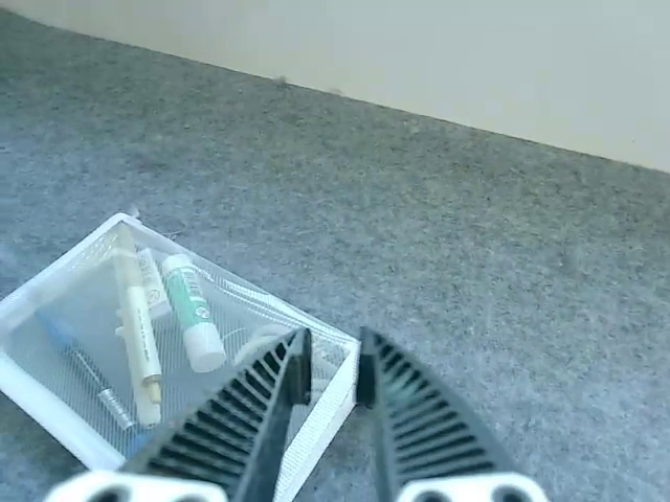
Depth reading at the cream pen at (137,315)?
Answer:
about 29.2 cm
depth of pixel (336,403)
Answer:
about 23.4 cm
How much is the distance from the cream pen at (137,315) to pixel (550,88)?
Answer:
about 39.2 cm
